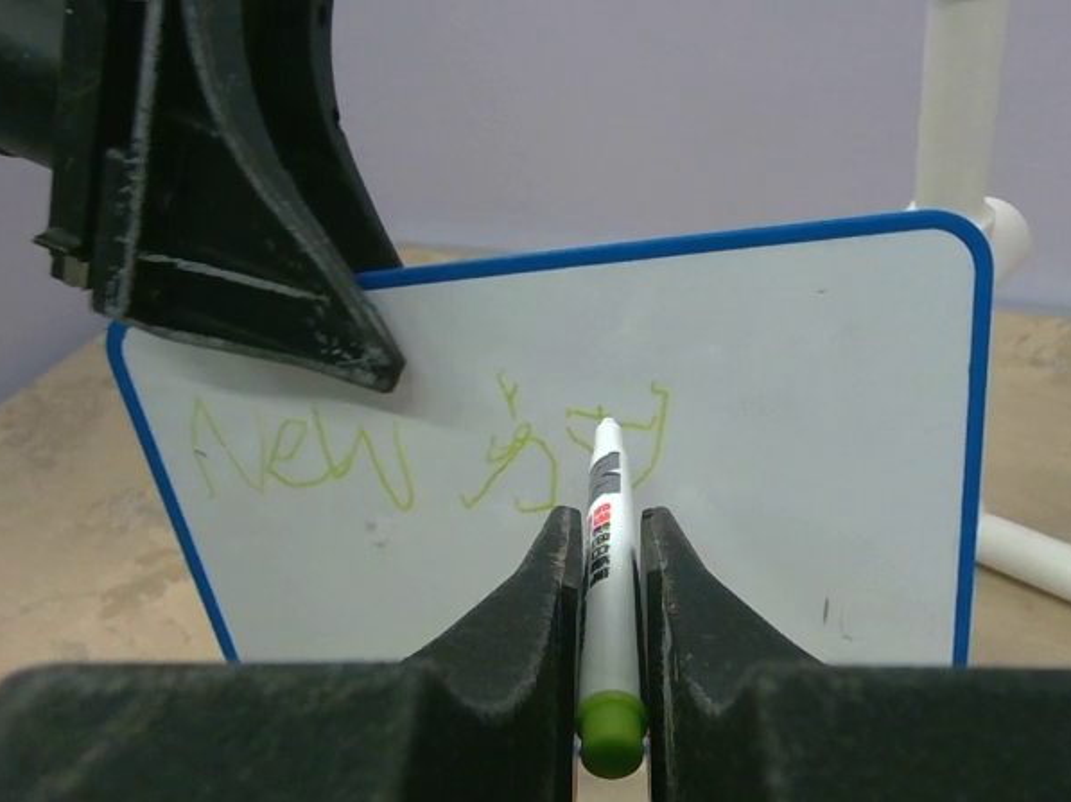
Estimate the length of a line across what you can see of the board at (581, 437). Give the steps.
Actual size ≈ 29.5 cm
Edge pixels: (140, 437), (980, 437)
Apparent size = 980 - 140 = 840 px
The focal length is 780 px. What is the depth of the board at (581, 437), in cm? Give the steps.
Distance = focal length × actual size / apparent size = 780 × 29.5 / 840 = 27.4 cm
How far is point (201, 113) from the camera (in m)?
0.201
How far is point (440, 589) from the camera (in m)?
0.298
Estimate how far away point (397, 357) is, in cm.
24.8
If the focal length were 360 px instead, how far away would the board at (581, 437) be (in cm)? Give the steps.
Distance = focal length × actual size / apparent size = 360 × 29.5 / 840 = 12.6 cm
